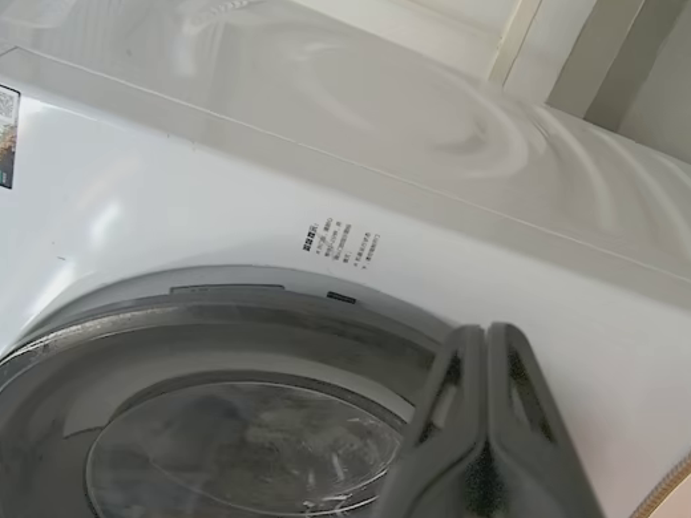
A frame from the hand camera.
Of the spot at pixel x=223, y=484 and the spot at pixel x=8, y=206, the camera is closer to the spot at pixel x=8, y=206.
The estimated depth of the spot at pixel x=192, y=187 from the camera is 0.456 m.
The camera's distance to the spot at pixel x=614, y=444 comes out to 0.515 m.
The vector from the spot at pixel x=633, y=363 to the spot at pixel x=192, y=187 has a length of 0.350 m.
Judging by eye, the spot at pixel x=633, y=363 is 0.482 m from the camera.
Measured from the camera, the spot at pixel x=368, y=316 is 0.472 m away.
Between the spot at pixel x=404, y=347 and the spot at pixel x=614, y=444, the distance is 0.211 m.
